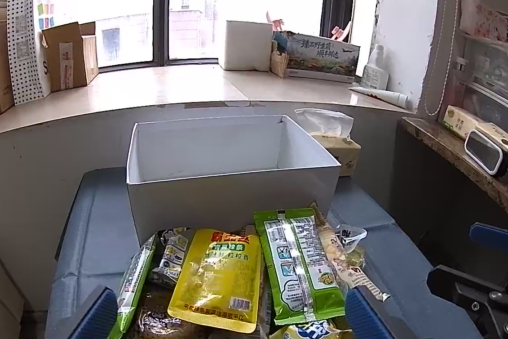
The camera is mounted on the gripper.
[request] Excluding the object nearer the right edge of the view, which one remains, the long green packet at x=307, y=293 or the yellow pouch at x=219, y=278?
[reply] the yellow pouch
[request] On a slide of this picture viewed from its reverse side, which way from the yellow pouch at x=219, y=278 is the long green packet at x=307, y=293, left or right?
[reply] left
